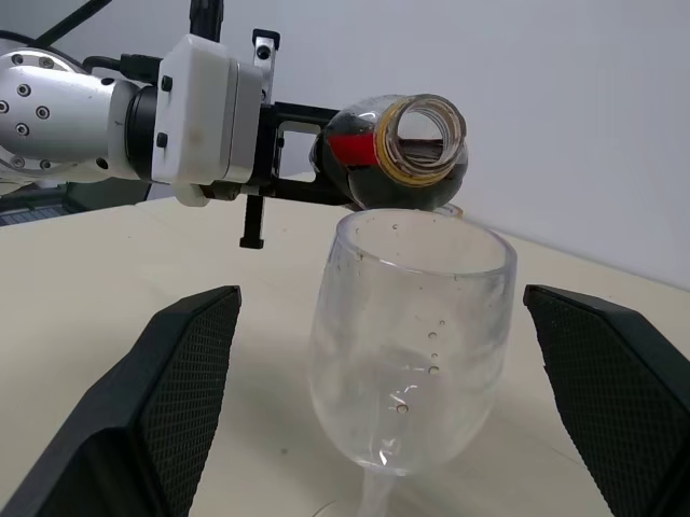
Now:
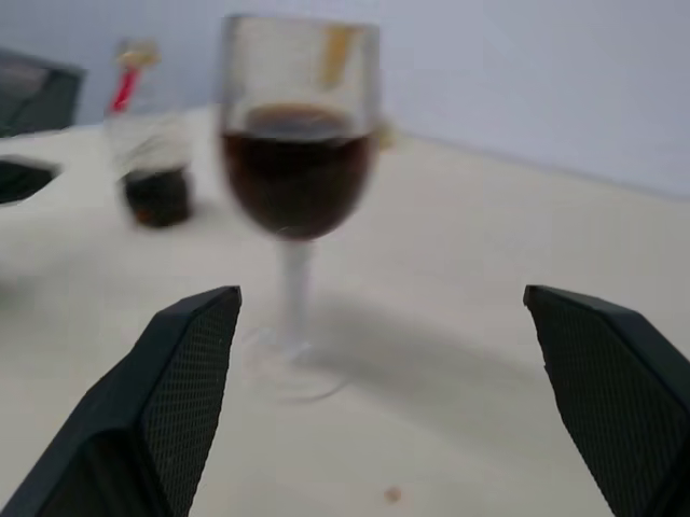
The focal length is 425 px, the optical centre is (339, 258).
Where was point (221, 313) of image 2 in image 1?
on the gripper
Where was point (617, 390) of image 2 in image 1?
on the gripper
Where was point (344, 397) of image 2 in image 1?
out of view
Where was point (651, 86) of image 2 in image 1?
out of view
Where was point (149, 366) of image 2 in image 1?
on the gripper
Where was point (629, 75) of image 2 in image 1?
out of view
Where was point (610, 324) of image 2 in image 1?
on the gripper
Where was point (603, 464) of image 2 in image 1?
on the gripper
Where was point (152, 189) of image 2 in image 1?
hidden
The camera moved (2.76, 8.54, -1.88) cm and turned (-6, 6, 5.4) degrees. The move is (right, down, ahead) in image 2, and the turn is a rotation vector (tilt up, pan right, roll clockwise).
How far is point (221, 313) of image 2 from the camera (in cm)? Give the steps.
In image 1: it moves with the camera, so can't triangulate
Estimated depth: about 9.0 cm
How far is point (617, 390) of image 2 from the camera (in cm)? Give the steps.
In image 1: it moves with the camera, so can't triangulate
Estimated depth: about 7.0 cm
